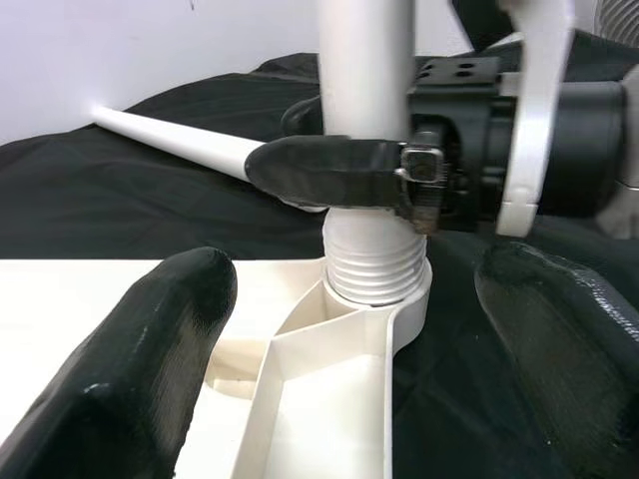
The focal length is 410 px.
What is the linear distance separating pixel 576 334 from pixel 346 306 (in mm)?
144

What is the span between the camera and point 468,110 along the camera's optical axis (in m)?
0.131

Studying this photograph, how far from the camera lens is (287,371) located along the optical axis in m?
0.202

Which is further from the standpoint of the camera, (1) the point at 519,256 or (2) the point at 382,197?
(2) the point at 382,197

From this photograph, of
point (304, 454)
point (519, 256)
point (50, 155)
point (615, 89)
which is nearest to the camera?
point (519, 256)

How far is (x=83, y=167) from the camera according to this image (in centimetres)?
43.9

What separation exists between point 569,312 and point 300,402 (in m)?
0.153

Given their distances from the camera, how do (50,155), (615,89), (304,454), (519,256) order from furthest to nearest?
1. (50,155)
2. (304,454)
3. (615,89)
4. (519,256)

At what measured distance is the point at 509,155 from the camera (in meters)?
0.128

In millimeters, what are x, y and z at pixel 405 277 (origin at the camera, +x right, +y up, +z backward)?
(42, -17, -198)

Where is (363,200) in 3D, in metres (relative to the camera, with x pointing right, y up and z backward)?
(0.017, 0.016, -0.153)

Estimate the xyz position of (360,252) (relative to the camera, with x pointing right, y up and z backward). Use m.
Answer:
(0.020, -0.004, -0.190)

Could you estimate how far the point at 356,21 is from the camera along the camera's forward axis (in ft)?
0.488

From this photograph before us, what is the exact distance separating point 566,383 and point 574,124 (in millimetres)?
89

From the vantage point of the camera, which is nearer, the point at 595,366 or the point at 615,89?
the point at 595,366

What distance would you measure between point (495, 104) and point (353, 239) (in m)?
0.083

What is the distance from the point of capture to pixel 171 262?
8.4cm

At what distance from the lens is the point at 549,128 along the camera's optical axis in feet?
0.398

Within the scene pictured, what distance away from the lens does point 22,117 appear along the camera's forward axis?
1.659 feet

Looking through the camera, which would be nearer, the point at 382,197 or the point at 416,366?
the point at 382,197

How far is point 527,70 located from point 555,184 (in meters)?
0.037

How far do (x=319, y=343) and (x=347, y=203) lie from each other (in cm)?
7.8

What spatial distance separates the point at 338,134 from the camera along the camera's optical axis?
17.2 centimetres
